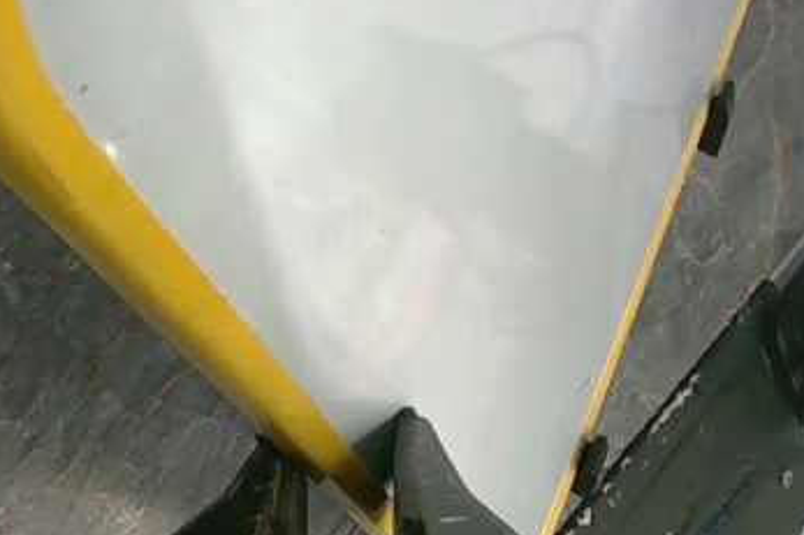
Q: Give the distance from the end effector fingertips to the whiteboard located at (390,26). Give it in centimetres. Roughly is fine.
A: 7 cm
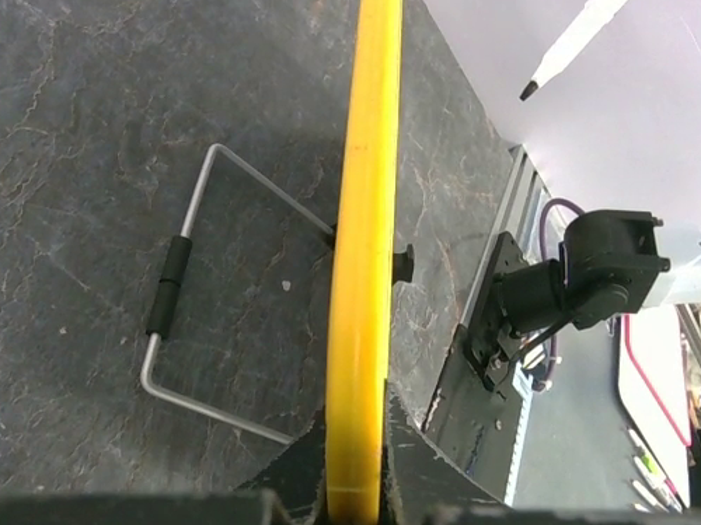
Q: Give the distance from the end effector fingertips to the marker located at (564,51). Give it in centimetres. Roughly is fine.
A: 14 cm
